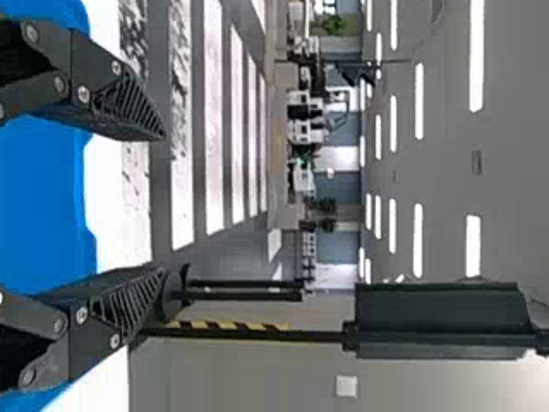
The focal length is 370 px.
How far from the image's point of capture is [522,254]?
117.18 inches

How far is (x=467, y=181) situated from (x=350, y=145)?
756.4 cm

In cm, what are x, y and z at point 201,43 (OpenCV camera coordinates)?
(-62.2, -139.1, 318.2)

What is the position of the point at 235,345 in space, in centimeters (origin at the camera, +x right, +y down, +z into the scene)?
(-23.7, 86.7, 231.1)

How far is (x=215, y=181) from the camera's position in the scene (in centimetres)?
352.9

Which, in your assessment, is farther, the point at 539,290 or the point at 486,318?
the point at 539,290

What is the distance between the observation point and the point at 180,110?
270.5 centimetres

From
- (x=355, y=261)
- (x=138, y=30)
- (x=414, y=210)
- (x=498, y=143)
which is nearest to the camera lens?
(x=138, y=30)

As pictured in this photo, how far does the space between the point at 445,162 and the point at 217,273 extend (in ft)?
10.88

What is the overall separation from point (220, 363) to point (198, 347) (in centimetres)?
16.9

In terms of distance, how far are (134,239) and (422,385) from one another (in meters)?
1.86

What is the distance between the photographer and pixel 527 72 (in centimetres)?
287.2

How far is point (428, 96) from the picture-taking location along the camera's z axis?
555.5cm

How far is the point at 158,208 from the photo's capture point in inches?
91.21

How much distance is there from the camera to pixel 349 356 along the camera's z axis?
7.278 feet

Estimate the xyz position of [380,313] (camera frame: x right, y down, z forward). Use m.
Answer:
(0.446, 0.454, 1.554)

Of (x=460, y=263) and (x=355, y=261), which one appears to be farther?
(x=355, y=261)

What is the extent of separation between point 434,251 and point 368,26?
26.315 ft

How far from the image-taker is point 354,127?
37.484 feet

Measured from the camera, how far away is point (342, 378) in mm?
2225

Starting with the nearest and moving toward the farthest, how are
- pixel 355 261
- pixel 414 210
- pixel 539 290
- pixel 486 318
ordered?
pixel 486 318, pixel 539 290, pixel 414 210, pixel 355 261

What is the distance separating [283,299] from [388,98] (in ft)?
24.31

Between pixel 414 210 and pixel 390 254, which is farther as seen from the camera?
pixel 390 254
